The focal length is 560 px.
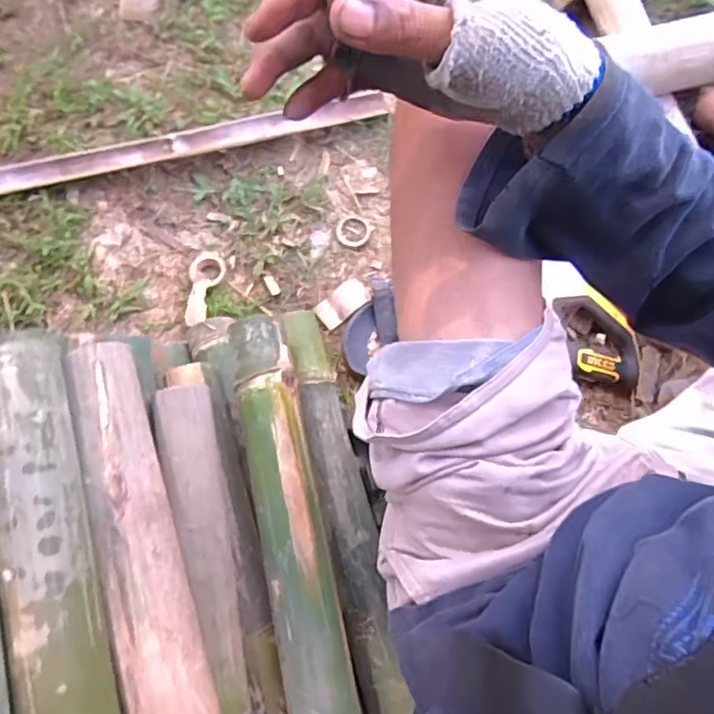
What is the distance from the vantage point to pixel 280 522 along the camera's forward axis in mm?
558

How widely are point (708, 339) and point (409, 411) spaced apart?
0.683 ft

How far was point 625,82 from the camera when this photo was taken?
28.6 cm

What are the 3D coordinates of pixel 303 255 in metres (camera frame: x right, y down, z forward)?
(-0.082, -0.158, 0.834)

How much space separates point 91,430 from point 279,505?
190 millimetres

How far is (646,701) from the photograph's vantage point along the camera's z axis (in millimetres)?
194

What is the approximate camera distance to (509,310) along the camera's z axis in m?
0.393

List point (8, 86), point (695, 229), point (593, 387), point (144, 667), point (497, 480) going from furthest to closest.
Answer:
point (8, 86) → point (593, 387) → point (144, 667) → point (497, 480) → point (695, 229)

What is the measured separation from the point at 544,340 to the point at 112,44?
3.052 feet

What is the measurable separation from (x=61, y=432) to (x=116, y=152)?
532 millimetres

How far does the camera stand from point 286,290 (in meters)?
0.814

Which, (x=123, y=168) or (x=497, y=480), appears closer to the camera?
(x=497, y=480)

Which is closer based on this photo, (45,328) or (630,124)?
(630,124)

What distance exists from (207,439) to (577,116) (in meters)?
0.457

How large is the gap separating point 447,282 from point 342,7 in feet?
0.669

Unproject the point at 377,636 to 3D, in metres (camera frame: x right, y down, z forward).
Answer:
(0.021, 0.295, 0.629)

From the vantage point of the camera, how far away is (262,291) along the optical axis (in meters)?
0.816

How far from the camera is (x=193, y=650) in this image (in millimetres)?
493

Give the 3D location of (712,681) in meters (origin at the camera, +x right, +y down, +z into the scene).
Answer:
(0.102, 0.092, 0.173)

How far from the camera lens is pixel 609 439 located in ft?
1.701

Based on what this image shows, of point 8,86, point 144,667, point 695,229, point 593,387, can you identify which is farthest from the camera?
point 8,86

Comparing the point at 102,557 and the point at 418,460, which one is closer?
the point at 418,460

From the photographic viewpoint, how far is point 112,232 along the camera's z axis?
32.97 inches
